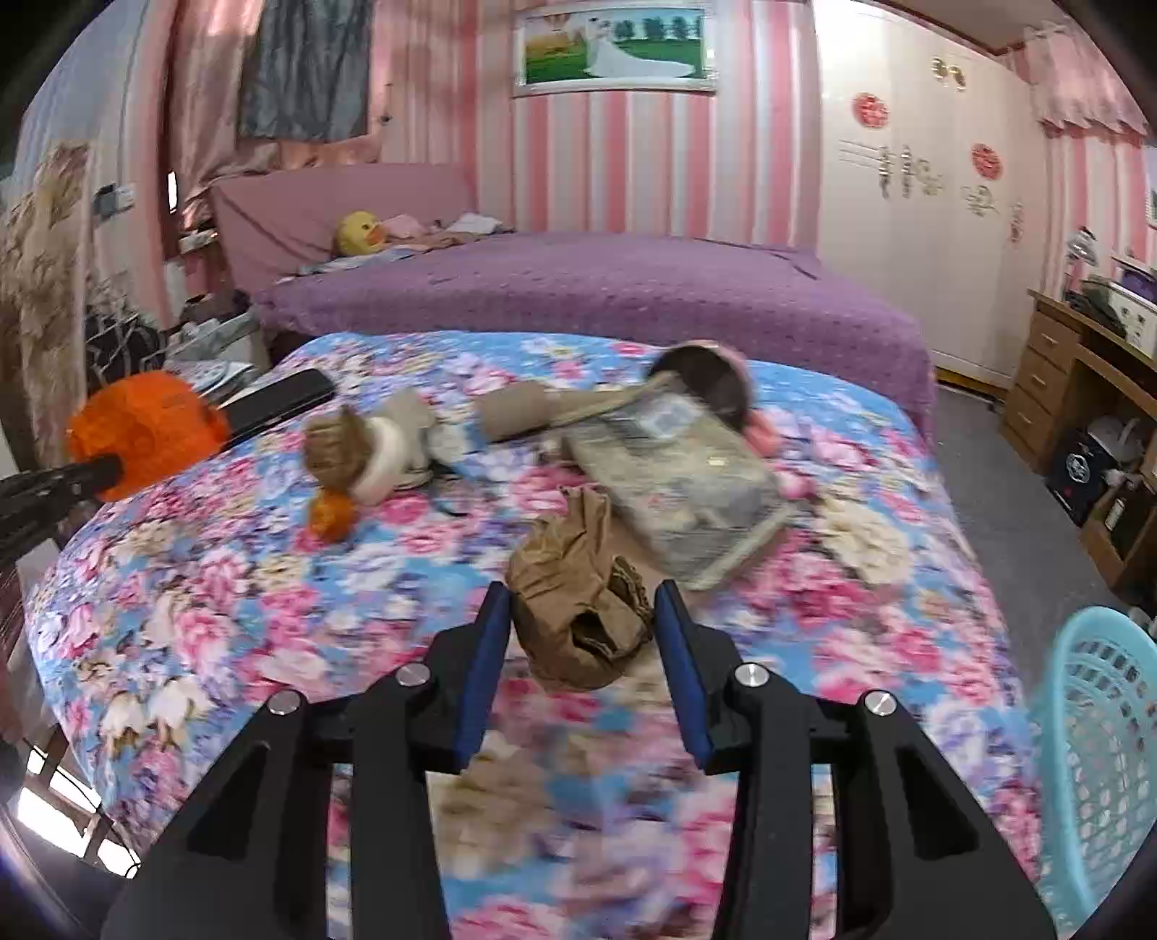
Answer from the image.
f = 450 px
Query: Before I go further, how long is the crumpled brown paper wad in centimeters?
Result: approx. 5.0 cm
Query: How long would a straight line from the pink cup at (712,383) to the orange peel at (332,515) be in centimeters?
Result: approx. 24.6 cm
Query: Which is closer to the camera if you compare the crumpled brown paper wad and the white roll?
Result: the crumpled brown paper wad
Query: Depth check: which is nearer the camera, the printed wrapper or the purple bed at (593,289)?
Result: the printed wrapper
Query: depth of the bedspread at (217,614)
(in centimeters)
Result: approx. 16.8 cm
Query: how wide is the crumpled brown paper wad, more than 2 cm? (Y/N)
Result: Y
